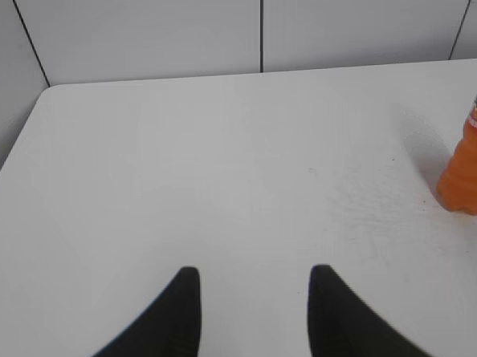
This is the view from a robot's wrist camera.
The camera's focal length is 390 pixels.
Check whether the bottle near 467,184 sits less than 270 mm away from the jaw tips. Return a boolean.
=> false
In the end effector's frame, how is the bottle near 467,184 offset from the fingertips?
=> 250 mm right, 93 mm down, 327 mm forward
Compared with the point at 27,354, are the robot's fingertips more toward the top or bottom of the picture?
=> top
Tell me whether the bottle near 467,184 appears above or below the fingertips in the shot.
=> above
